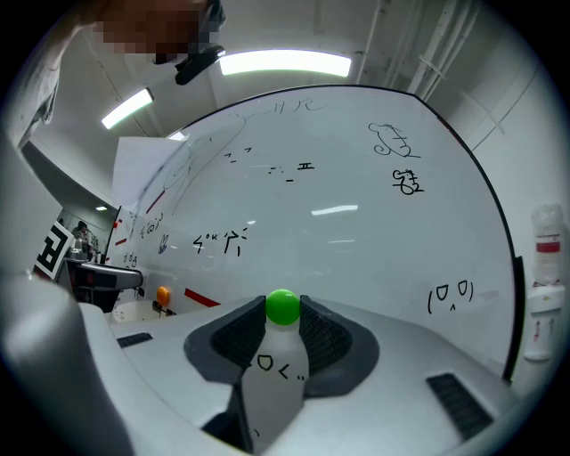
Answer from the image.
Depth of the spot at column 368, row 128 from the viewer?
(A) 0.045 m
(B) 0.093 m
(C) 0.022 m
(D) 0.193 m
D
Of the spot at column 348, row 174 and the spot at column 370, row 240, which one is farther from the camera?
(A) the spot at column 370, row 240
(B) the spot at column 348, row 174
B
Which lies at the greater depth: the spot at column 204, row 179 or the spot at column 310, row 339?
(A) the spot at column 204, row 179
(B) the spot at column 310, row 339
A
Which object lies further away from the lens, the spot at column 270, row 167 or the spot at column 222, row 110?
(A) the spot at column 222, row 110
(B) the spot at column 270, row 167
A
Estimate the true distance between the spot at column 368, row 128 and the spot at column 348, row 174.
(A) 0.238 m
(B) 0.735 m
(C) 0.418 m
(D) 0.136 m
D
